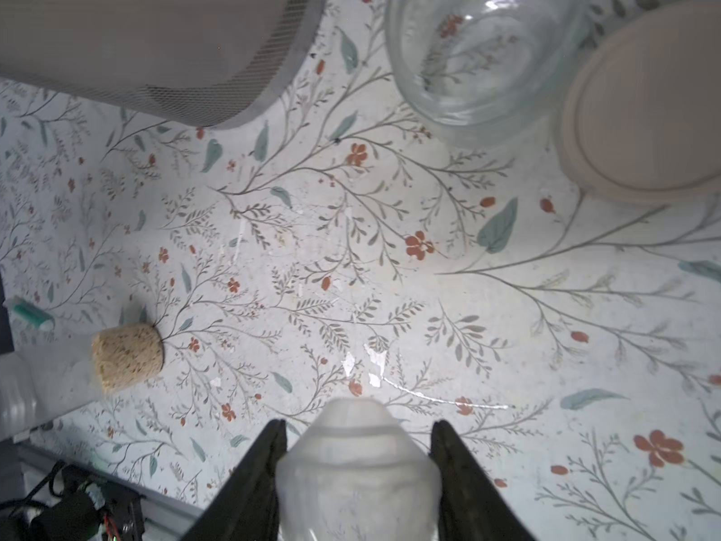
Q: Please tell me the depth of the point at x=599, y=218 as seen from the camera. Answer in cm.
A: 16.1 cm
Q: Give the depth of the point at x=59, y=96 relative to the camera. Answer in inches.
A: 15.1 in
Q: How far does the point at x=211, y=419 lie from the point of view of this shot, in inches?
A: 12.7 in
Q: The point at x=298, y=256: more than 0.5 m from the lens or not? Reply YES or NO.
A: NO
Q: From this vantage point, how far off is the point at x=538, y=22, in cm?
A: 16.2 cm
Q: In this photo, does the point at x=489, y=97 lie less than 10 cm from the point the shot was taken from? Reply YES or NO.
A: NO
